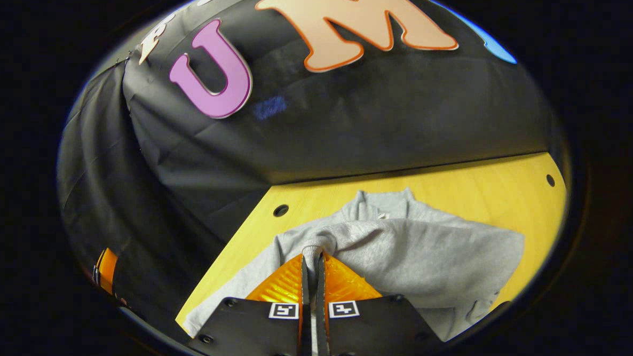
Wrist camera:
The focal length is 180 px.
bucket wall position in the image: No bucket wall visible.
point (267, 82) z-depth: 328 millimeters.
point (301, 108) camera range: 366 millimeters.
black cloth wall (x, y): (371, 125)
